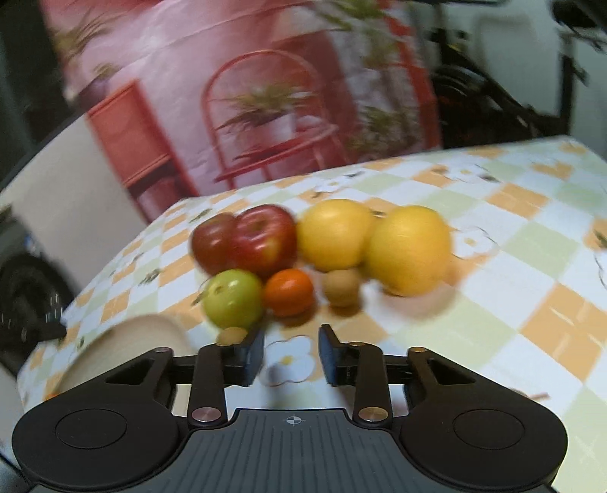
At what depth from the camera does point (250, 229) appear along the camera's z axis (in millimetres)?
219

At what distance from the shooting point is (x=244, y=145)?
84.0 cm

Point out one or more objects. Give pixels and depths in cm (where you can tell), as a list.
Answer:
- green apple [233, 298]: 18.7 cm
- tangerine [289, 292]: 18.8 cm
- small brown fruit [231, 336]

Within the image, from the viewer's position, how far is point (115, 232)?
106.7 centimetres

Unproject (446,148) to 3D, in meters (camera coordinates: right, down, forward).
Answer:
(0.726, -0.541, 1.095)

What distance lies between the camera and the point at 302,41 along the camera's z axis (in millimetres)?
716

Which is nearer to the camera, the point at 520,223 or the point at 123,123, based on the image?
the point at 520,223

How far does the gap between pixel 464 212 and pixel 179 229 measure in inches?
17.27

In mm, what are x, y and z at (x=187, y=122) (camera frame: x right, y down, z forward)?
(-315, -434, 743)

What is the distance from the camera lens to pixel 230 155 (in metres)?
0.840

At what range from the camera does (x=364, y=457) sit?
42 millimetres

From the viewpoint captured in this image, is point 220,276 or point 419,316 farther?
point 220,276

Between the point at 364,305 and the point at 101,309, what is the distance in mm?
372

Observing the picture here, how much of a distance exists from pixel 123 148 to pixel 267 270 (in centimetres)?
78.5

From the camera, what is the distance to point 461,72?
2.539ft

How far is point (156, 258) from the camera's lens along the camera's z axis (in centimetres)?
41.1

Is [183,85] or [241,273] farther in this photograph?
[183,85]

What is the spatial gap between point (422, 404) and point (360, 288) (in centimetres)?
12.6
